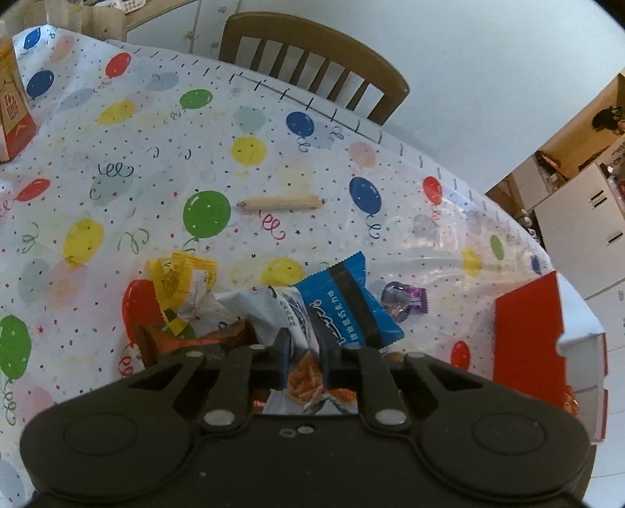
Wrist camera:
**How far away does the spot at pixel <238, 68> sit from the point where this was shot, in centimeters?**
34.7 cm

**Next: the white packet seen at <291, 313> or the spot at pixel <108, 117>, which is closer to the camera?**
the white packet seen at <291, 313>

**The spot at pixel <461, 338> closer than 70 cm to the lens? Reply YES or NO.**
YES

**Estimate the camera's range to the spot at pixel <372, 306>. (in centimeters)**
22.1 cm

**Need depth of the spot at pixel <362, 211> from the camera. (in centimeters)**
31.5 cm

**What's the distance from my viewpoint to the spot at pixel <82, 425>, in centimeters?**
4.6 cm

